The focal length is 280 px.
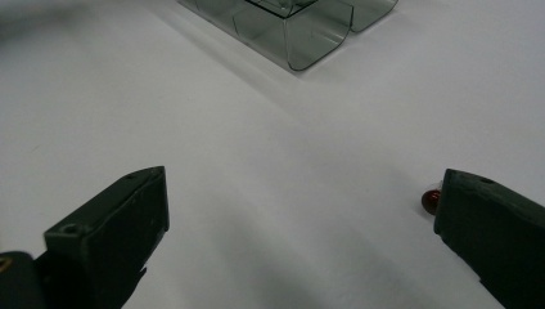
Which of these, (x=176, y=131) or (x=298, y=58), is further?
(x=298, y=58)

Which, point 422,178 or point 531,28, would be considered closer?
point 422,178

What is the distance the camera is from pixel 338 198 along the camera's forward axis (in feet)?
0.453

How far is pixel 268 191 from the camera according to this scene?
0.146 metres

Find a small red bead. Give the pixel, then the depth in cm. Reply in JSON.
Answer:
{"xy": [429, 200], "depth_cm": 12.6}

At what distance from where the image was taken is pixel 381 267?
0.118m

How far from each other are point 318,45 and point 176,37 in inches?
4.96

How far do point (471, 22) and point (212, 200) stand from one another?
22.3 cm

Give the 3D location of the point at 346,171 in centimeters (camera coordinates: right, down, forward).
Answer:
(3.9, 0.9, 14.6)

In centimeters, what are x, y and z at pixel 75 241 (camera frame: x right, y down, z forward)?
(-3.8, 1.7, 5.4)

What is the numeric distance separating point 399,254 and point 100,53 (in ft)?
0.914

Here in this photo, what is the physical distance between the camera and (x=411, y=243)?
12.1 cm

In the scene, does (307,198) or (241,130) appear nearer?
(307,198)

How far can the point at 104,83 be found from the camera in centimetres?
22.2

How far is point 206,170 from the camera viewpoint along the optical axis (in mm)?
159

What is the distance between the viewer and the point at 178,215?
0.145 m

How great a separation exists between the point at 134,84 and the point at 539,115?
261 mm

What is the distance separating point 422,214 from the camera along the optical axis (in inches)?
5.04
